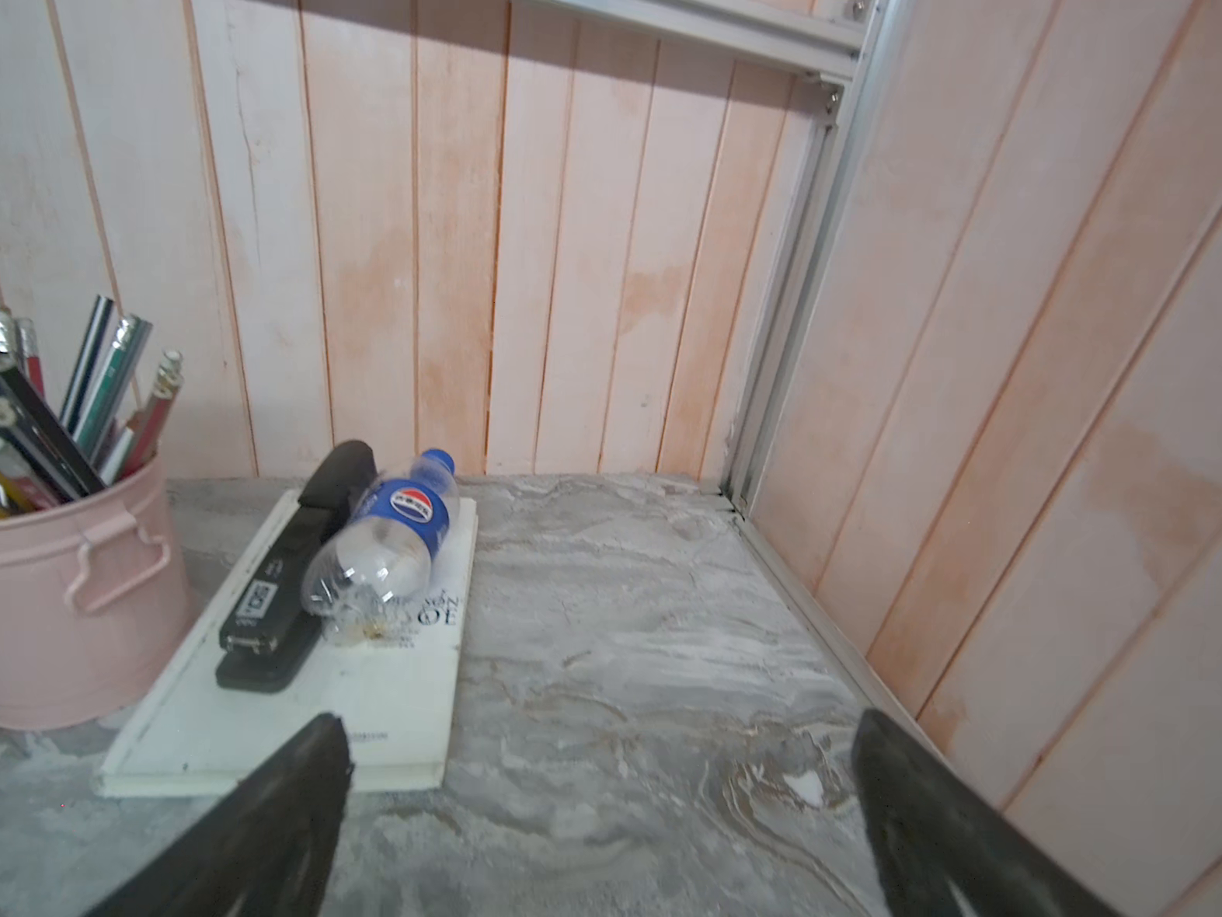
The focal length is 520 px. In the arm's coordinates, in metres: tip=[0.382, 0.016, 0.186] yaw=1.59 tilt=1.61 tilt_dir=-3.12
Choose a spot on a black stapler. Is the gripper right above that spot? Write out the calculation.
Black stapler: at (290, 583)
Where the gripper would land: below the image
Offset right in the image: about -0.161 m
Offset up in the image: about 0.161 m
Image right, in the arm's axes = (cos(yaw), sin(yaw)) = (cos(1.59), sin(1.59)) = (-0.019, 1.000)
Image up, in the arm's axes = (-sin(yaw), cos(yaw)) = (-1.000, -0.019)
Move = offset right * image right + offset up * image up = -0.161 * (-0.019, 1.000) + 0.161 * (-1.000, -0.019) = (-0.158, -0.164) m
Goal = tip + move = (0.382, 0.016) + (-0.158, -0.164) = (0.224, -0.148) m
Length of the move = sqrt((-0.158)^2 + (-0.164)^2) = 0.228 m
Lined up (within 0.02 m)? 0.228 >= 0.02, so no
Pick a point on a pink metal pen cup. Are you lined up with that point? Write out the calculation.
Pink metal pen cup: at (49, 597)
Where the gripper would land: below the image
Offset right in the image: about -0.243 m
Offset up in the image: about 0.119 m
Image right, in the arm's axes = (cos(yaw), sin(yaw)) = (cos(1.59), sin(1.59)) = (-0.019, 1.000)
Image up, in the arm's axes = (-sin(yaw), cos(yaw)) = (-1.000, -0.019)
Move = offset right * image right + offset up * image up = -0.243 * (-0.019, 1.000) + 0.119 * (-1.000, -0.019) = (-0.114, -0.245) m
Goal = tip + move = (0.382, 0.016) + (-0.114, -0.245) = (0.268, -0.229) m
Length of the move = sqrt((-0.114)^2 + (-0.245)^2) = 0.270 m
Lined up (within 0.02 m)? 0.270 >= 0.02, so no
